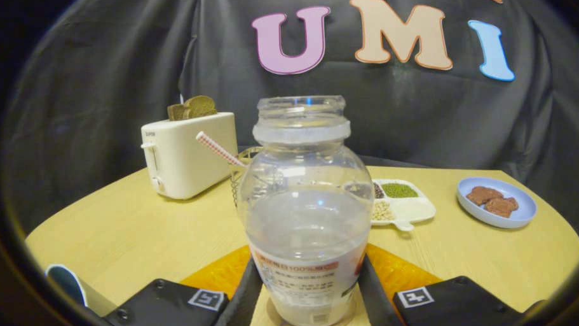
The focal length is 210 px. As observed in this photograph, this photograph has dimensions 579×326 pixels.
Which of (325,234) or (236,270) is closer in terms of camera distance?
(325,234)

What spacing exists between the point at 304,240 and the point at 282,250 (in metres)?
0.01

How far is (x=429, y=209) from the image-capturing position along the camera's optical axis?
0.858 feet

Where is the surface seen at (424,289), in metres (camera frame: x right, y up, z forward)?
(0.056, -0.064, 0.059)

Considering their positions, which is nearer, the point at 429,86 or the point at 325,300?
the point at 325,300

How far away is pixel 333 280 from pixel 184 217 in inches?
11.69

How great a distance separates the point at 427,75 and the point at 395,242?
59.3 cm

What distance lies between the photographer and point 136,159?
69.7cm

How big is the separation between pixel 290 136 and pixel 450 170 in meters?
0.54

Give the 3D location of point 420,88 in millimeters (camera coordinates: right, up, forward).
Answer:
(401, 272, 519)

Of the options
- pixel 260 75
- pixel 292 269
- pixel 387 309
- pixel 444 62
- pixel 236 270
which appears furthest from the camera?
pixel 260 75

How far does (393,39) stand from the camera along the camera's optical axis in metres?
0.50

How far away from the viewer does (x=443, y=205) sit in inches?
11.19

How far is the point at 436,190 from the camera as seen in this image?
337mm

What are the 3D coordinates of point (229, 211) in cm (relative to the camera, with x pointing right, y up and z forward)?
(-9.9, -8.9, 32.1)

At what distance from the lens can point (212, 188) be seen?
40.9 centimetres

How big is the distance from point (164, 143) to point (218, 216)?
0.17 m

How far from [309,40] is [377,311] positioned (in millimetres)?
792

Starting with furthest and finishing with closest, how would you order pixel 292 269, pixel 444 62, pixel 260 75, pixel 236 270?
1. pixel 260 75
2. pixel 444 62
3. pixel 236 270
4. pixel 292 269

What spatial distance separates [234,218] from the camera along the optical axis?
0.30m

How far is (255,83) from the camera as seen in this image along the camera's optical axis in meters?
0.75

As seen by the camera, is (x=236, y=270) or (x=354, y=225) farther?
(x=236, y=270)

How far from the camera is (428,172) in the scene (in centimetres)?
42.5
